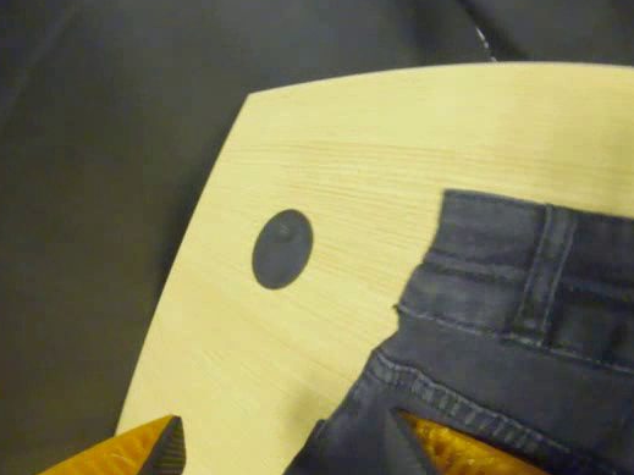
**Find the distance between the spot at (312,388) and the spot at (299,164).
(1) 8.1 centimetres
(2) 16.8 centimetres
(3) 11.7 centimetres
(4) 24.2 centimetres**
(2) 16.8 centimetres

**Is the spot at (299,164) at less than 10 centimetres from the camera?
(1) No
(2) Yes**
(1) No

**what is the distance from camera to the spot at (347,67) minus the distance to the spot at (312,388)
(1) 18.9 centimetres
(2) 27.0 centimetres**
(1) 18.9 centimetres

**Verify: the spot at (244,199) has smaller depth from the camera than the spot at (354,170).
(1) No
(2) Yes**
(1) No

**What's the depth to the spot at (254,205)?
(1) 3.0 centimetres
(2) 28.9 centimetres
(3) 6.4 centimetres
(4) 13.6 centimetres**
(2) 28.9 centimetres

